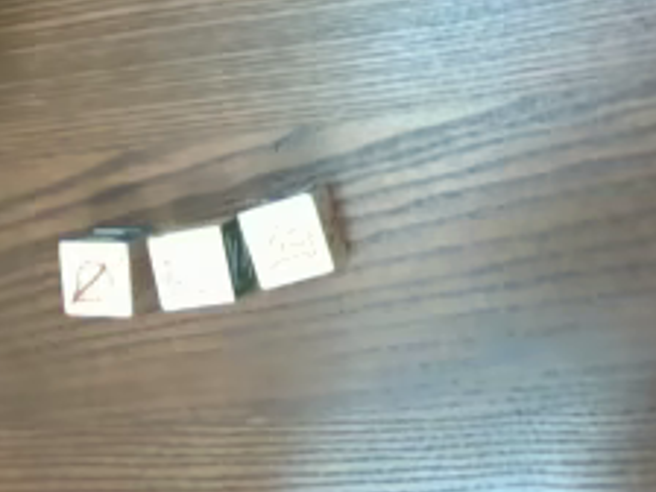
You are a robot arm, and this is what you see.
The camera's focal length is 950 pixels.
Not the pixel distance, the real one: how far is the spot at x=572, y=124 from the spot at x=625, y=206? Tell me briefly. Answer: Approximately 3.5 cm.
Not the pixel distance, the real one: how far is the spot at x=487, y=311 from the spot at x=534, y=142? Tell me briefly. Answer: Approximately 6.7 cm.
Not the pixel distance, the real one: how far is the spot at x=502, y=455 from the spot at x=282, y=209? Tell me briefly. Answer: Approximately 13.3 cm.
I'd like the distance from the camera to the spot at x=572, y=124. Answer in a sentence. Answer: It's roughly 35.5 cm from the lens.
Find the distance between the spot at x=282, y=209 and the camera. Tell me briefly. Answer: Estimated at 35.2 cm.
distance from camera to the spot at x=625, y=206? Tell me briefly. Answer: Around 35.7 cm.
